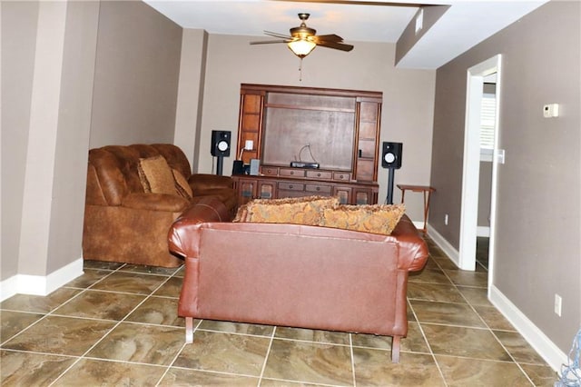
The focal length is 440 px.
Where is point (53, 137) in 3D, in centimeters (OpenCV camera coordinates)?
(-166, -39, 308)

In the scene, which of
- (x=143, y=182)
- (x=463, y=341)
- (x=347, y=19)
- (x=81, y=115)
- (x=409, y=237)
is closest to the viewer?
(x=409, y=237)

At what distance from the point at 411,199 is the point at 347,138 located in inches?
53.3

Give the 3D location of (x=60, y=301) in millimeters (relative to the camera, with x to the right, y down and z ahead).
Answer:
(-1601, 748, 3059)

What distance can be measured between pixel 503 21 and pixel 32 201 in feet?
12.7

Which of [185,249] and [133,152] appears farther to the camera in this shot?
[133,152]

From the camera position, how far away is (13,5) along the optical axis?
284 cm

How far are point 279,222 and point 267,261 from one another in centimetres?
23

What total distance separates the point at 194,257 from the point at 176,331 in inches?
23.4

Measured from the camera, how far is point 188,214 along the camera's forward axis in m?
2.50

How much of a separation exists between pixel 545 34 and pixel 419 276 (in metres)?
2.27

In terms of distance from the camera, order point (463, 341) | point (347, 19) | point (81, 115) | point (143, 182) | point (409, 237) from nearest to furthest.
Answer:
point (409, 237)
point (463, 341)
point (81, 115)
point (143, 182)
point (347, 19)

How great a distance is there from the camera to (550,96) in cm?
281

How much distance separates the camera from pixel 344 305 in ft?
7.86

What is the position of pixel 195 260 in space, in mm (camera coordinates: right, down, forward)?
(-523, 368, 2426)

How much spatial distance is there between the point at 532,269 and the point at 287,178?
3.87 metres

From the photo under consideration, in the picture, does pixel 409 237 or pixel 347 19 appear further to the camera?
pixel 347 19

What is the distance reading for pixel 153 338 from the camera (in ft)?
8.48

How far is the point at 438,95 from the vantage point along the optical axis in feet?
20.5

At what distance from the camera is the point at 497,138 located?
12.1ft

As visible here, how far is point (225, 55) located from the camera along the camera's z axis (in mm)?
6703

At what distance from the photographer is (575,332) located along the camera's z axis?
2.36 m
